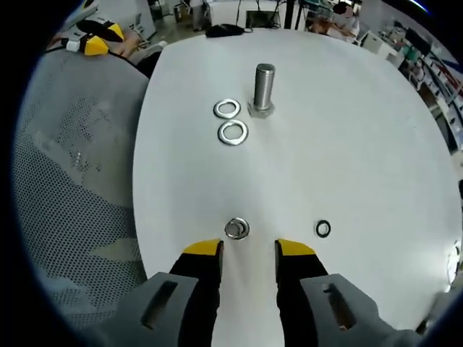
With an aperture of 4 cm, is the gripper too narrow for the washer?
No
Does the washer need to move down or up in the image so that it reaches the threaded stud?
up
